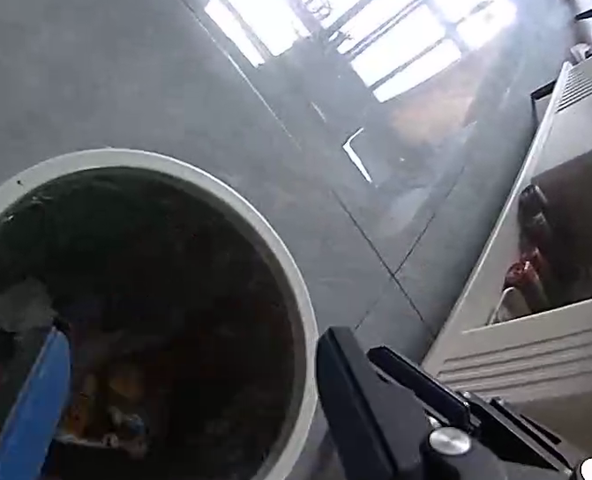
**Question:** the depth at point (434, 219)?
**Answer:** Roughly 938 millimetres from the viewpoint.

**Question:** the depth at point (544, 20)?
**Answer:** Roughly 1771 millimetres from the viewpoint.

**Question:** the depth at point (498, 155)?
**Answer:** Roughly 1165 millimetres from the viewpoint.

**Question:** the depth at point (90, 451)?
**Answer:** Roughly 412 millimetres from the viewpoint.

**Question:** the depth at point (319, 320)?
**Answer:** Roughly 717 millimetres from the viewpoint.

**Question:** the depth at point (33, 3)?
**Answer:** Roughly 578 millimetres from the viewpoint.

